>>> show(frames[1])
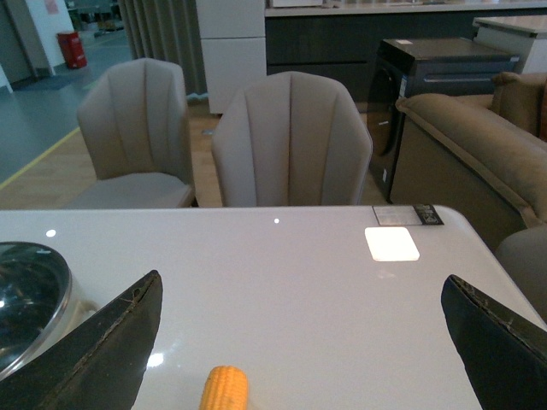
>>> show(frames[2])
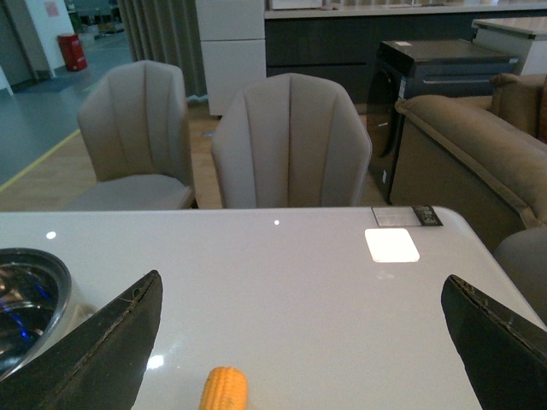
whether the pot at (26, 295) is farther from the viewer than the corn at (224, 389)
Yes.

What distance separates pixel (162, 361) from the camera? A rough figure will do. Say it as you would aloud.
Eighteen inches.

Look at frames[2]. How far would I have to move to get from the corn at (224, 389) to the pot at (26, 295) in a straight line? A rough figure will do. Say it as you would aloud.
Twelve inches.

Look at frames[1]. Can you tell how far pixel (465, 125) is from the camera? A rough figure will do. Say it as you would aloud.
Fifty-one inches.

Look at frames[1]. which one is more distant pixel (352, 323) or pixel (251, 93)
Pixel (251, 93).

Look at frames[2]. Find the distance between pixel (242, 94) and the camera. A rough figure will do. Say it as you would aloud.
Forty inches.

